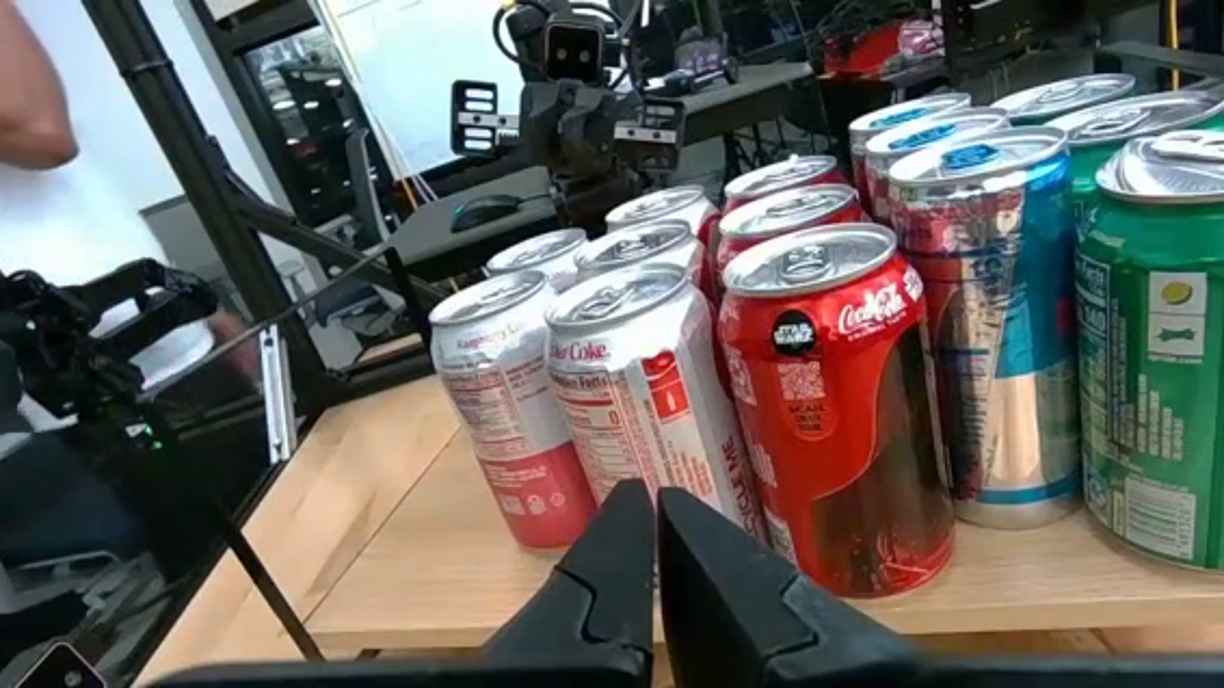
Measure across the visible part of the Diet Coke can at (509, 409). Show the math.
Physical size: about 12.6 cm
Edges: (484, 281), (537, 546)
Size in pixels = sqrt((537 - 484)^2 + (546 - 281)^2) = 270 px
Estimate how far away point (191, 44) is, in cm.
301.1
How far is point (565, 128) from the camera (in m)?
0.56
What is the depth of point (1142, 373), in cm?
19.6
